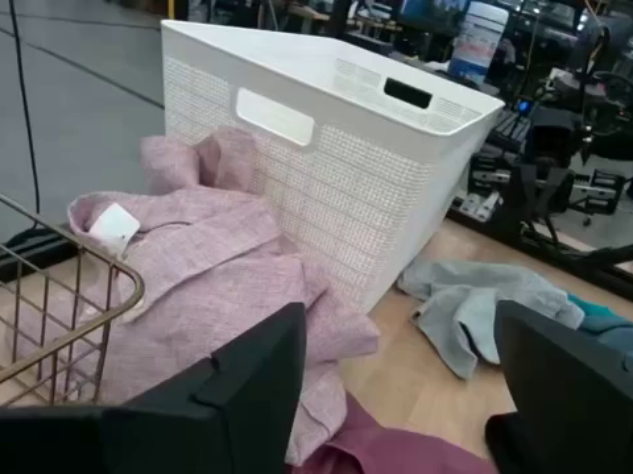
Depth of the surface at (352, 159) from the viewer in inches? 13.7 inches
If I'm looking through this camera, how far away is the surface at (263, 364) in inches? 2.9 inches
How much further from the lens than the surface at (343, 127) is the surface at (176, 145) in inches? 2.8 inches
Distance, the surface at (536, 245) to the surface at (263, 364) in inches? 28.5 inches
